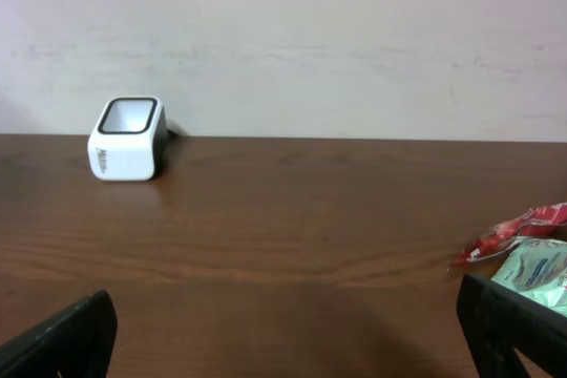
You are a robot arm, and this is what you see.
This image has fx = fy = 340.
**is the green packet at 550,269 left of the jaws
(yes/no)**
no

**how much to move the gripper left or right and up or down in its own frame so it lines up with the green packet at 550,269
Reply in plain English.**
To line the gripper up with the green packet at 550,269 in its own frame, it should move 0.236 m to the right and 0.114 m down.

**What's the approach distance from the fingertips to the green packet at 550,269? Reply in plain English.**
Measured along the approach axis, the fingertips are short of the green packet at 550,269 by 0.166 m.

